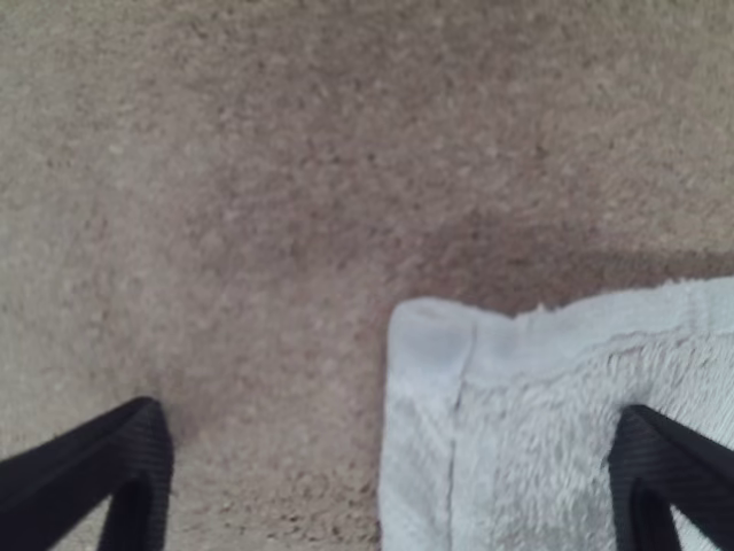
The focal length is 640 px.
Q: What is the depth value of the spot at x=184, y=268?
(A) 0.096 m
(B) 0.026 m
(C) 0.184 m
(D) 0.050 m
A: A
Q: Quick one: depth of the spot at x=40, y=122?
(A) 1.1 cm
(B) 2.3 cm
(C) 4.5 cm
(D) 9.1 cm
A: D
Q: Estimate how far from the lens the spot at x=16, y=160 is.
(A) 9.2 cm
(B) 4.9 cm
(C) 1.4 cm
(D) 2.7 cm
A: A
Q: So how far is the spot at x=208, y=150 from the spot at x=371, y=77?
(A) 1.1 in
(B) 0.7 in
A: A
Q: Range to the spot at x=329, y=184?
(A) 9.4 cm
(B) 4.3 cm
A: A
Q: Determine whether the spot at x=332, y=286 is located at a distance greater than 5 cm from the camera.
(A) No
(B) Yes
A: B
